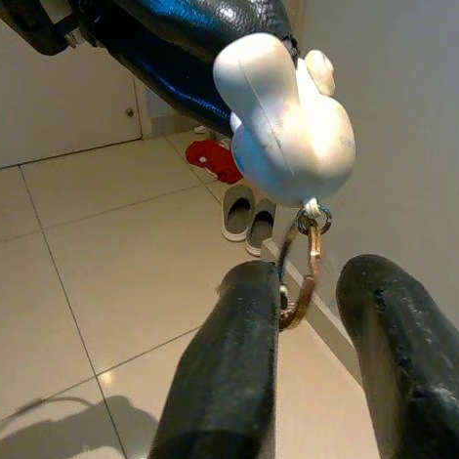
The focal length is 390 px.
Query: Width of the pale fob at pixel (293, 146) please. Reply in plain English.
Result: It's about 3 centimetres across.
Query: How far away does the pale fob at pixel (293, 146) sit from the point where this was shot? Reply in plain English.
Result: 9 centimetres, roughly.
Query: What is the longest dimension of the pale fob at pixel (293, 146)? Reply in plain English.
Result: around 4 centimetres
